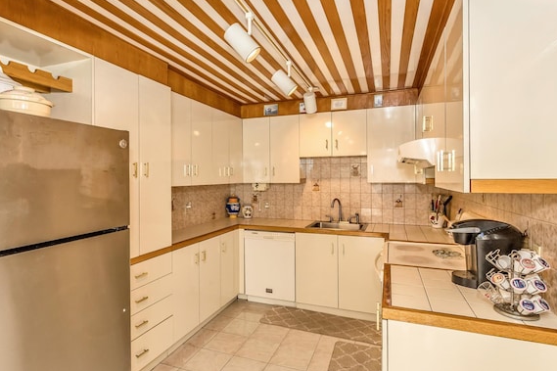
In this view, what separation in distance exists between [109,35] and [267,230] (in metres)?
2.30

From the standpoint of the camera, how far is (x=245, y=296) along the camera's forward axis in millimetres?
3519

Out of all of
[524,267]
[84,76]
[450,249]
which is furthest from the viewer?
[450,249]

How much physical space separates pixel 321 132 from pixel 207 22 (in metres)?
1.96

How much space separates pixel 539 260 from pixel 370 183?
235 cm

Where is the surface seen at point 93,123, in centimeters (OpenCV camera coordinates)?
(-108, -36, 170)

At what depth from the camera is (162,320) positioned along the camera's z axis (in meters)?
2.25

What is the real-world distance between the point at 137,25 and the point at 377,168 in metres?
2.53

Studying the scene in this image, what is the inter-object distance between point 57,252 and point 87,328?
420 millimetres

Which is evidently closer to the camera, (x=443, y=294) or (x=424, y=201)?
(x=443, y=294)

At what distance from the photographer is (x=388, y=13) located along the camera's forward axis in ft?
5.60

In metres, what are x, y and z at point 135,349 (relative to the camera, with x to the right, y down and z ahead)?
(-0.96, 1.11, 1.99)

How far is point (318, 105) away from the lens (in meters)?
3.47

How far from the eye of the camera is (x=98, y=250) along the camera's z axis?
1444 millimetres

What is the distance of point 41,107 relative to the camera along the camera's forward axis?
1314mm

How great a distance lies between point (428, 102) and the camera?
2149 mm

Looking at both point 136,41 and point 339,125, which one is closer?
point 136,41

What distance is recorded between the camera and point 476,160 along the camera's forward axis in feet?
3.83

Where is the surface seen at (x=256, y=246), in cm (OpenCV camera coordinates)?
(-25, 69, 341)

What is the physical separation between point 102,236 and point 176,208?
5.25ft

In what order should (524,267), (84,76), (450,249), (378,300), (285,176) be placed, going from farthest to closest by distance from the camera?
1. (285,176)
2. (378,300)
3. (450,249)
4. (84,76)
5. (524,267)

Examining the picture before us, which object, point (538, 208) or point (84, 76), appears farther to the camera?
point (84, 76)

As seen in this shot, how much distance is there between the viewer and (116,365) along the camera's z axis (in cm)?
156
